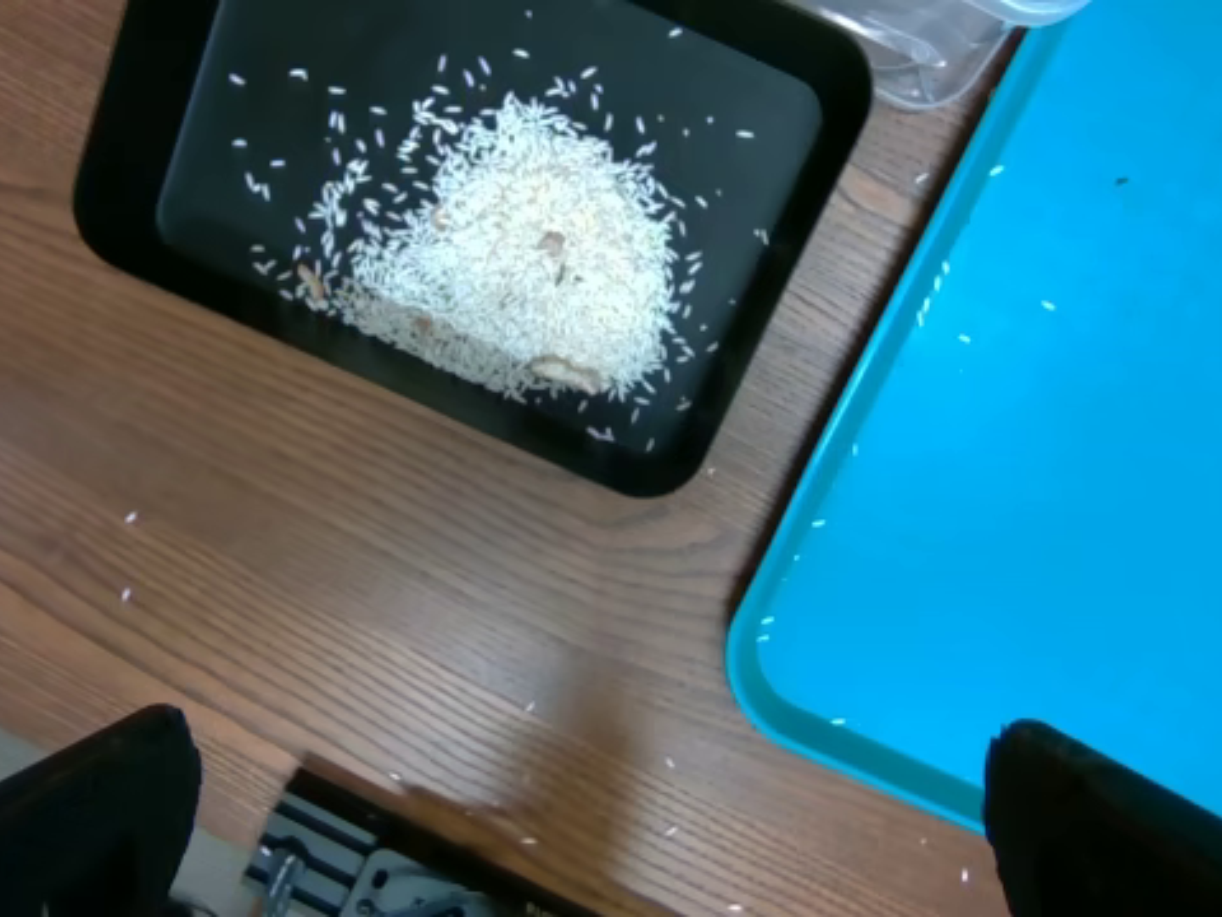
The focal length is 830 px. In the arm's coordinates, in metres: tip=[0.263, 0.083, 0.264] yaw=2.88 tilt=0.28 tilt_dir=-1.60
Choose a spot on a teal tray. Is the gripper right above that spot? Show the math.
Teal tray: at (1157, 383)
Spot straight below the gripper: (635, 431)
Error right in the picture ≈ 0.214 m
Error up in the picture ≈ 0.025 m
Picture right, in the arm's axes = (cos(yaw), sin(yaw)) = (cos(2.88), sin(2.88)) = (-0.966, 0.259)
Picture up, in the arm's axes = (-sin(yaw), cos(yaw)) = (-0.259, -0.966)
Move = error right × picture right + error up × picture up = 0.214 × (-0.966, 0.259) + 0.025 × (-0.259, -0.966) = (-0.213, 0.031) m
New position = tip + move = (0.263, 0.083) + (-0.213, 0.031) = (0.050, 0.114) m
Length of the move = √((-0.213)² + 0.031²) = 0.215 m
Lined up (within 0.02 m)? 0.215 ≥ 0.02, so no
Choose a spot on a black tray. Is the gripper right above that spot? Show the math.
Black tray: at (136, 154)
Spot straight below the gripper: (635, 431)
Error right in the picture ≈ -0.207 m
Error up in the picture ≈ 0.111 m
Picture right, in the arm's axes = (cos(yaw), sin(yaw)) = (cos(2.88), sin(2.88)) = (-0.966, 0.259)
Picture up, in the arm's axes = (-sin(yaw), cos(yaw)) = (-0.259, -0.966)
Move = error right × picture right + error up × picture up = -0.207 × (-0.966, 0.259) + 0.111 × (-0.259, -0.966) = (0.171, -0.161) m
New position = tip + move = (0.263, 0.083) + (0.171, -0.161) = (0.434, -0.078) m
Length of the move = √(0.171² + (-0.161)²) = 0.235 m
Lined up (within 0.02 m)? 0.235 ≥ 0.02, so no
